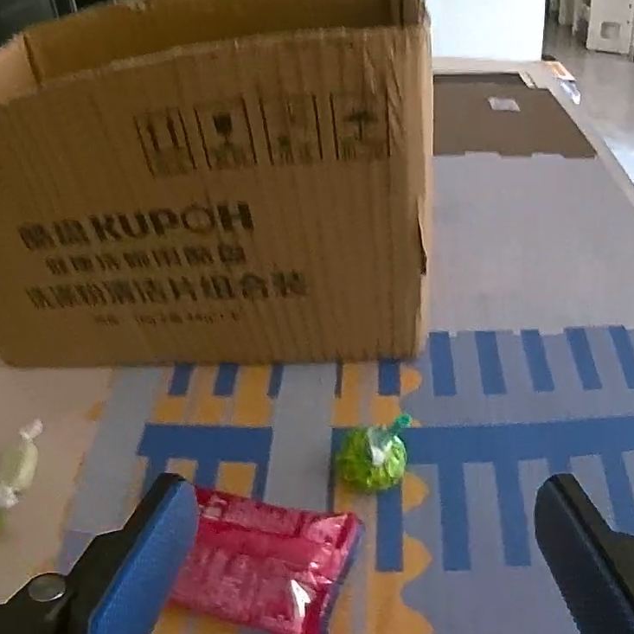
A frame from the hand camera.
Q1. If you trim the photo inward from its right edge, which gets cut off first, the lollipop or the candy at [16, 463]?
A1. The lollipop.

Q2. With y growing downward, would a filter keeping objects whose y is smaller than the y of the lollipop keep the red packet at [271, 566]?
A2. No.

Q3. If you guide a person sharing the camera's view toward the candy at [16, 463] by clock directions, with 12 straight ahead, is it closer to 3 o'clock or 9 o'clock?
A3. 9 o'clock.

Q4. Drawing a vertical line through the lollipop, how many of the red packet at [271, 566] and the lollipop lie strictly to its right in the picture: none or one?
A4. None.

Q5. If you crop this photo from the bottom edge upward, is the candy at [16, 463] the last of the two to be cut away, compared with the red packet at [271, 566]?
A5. Yes.

